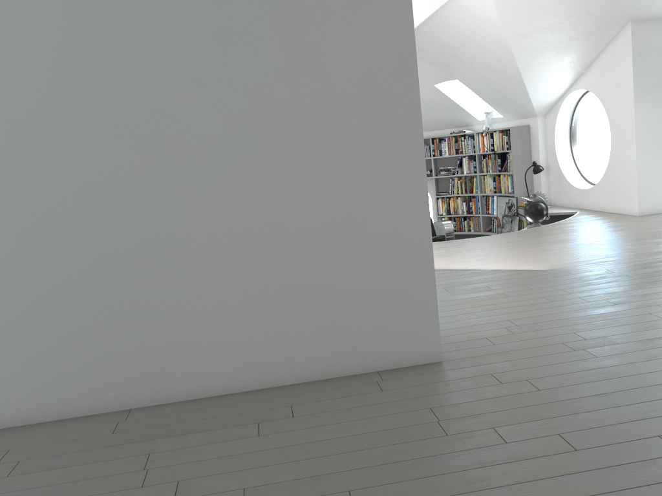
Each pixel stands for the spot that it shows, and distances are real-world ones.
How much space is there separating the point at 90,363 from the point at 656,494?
2490 mm

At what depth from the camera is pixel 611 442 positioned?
2.14 metres

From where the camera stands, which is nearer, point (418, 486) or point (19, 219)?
point (418, 486)

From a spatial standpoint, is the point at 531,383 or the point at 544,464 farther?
the point at 531,383

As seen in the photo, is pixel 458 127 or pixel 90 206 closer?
pixel 90 206

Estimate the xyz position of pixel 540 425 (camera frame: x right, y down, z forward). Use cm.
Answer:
(85, 79, 233)

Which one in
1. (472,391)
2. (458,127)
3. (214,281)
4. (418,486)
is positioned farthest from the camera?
(458,127)

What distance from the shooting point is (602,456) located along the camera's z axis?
206 centimetres

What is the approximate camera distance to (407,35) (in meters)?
2.91

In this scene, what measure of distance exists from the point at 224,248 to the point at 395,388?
111 cm

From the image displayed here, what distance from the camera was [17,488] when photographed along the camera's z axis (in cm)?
227

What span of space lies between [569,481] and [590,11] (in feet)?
20.9

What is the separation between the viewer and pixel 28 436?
273 cm

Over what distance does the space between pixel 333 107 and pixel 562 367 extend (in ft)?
5.72

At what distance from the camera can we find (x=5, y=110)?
106 inches

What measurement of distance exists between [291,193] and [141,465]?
141 centimetres

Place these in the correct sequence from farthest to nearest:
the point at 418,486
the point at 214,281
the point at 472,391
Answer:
the point at 214,281
the point at 472,391
the point at 418,486

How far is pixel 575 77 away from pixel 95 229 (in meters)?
7.58

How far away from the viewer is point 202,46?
2.78 metres

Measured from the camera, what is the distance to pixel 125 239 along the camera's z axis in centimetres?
284

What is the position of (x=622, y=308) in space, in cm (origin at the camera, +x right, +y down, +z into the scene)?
(189, 50, 371)

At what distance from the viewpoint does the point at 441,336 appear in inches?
140

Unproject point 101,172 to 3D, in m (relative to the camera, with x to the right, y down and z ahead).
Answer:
(-1.12, -0.28, 2.79)
